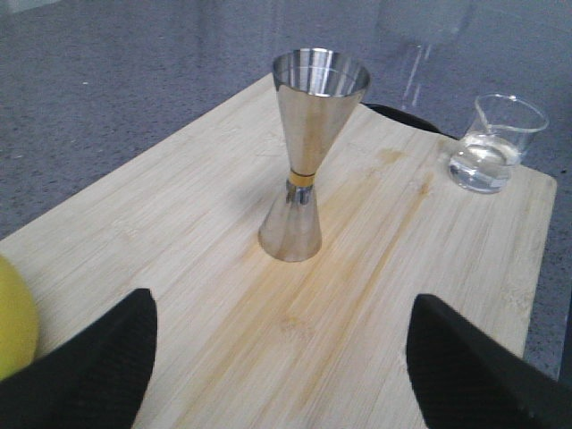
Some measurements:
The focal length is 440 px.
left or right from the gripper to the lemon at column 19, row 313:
left
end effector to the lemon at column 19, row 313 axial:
4.9 cm
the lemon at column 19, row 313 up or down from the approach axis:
down
